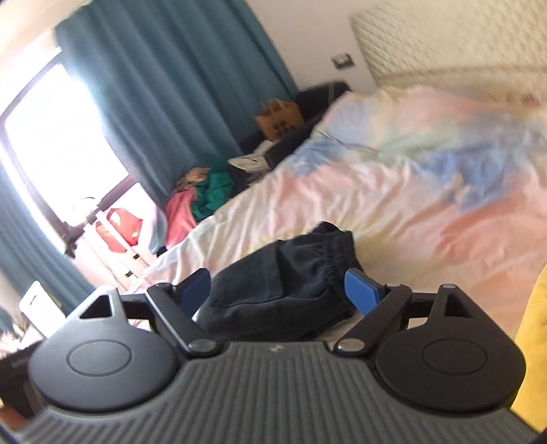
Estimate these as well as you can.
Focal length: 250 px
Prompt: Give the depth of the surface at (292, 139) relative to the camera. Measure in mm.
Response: Around 1256 mm

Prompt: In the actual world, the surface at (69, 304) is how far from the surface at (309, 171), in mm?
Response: Around 2213 mm

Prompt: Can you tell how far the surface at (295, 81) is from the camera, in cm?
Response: Around 188.2 cm

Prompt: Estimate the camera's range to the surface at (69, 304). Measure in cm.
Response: Around 152.2 cm

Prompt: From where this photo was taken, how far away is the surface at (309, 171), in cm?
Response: Around 83.2 cm

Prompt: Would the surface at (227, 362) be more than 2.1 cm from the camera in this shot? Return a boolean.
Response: True

